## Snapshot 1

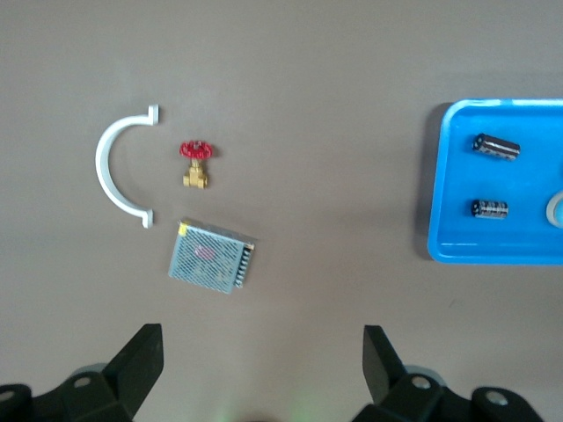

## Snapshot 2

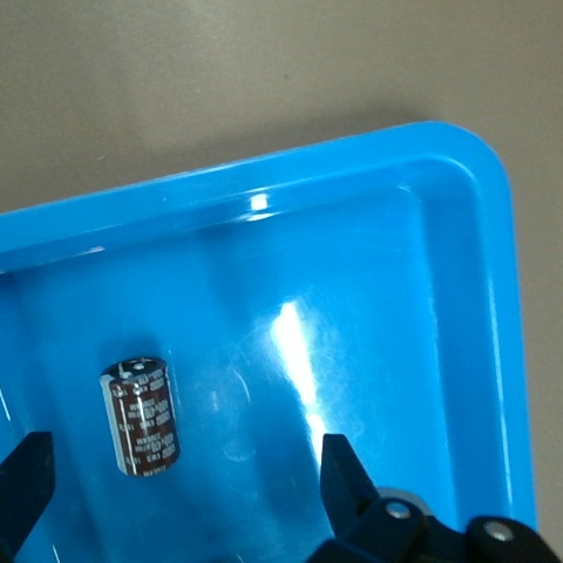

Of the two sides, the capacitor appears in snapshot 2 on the left.
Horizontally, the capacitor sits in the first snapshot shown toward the right.
